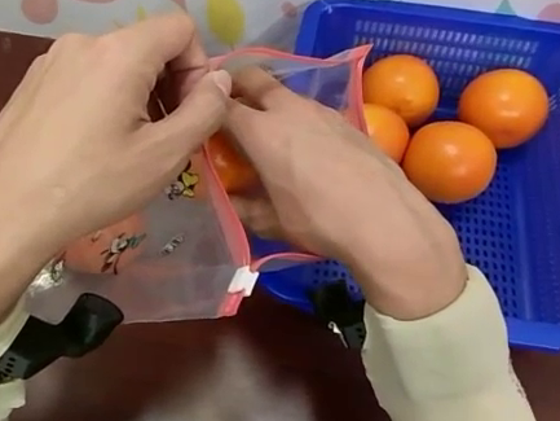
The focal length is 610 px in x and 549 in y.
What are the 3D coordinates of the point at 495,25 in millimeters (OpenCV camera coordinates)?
(197, -189, 579)

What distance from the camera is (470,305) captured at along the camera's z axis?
30.4 centimetres

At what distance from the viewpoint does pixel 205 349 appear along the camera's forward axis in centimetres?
48.0

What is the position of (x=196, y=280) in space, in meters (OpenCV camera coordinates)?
(-0.042, 0.039, 0.305)

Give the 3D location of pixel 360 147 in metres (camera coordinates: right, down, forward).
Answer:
(0.040, -0.035, 0.314)

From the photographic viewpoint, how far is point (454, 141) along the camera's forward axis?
52.6 centimetres

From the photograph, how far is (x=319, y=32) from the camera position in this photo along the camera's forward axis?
556 millimetres

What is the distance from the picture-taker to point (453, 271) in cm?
29.8

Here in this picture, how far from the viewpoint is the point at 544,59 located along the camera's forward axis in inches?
22.81

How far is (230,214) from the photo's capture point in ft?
0.951

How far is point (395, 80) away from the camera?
1.847 feet

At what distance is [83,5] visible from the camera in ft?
2.040
